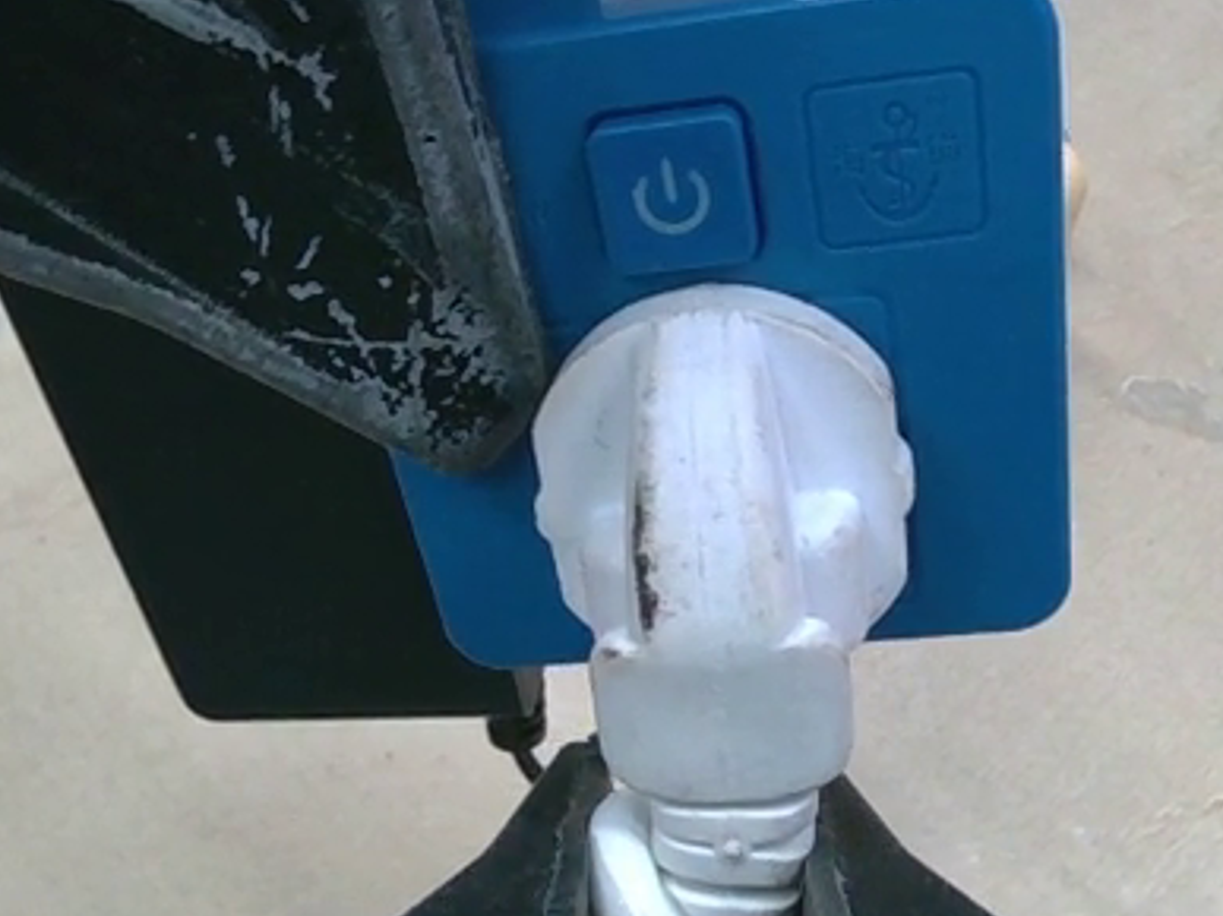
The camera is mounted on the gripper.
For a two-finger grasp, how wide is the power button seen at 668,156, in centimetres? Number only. 1.1
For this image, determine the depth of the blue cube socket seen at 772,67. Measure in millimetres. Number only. 100
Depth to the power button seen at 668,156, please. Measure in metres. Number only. 0.102
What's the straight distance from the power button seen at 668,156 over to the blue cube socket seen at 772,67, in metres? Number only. 0.010
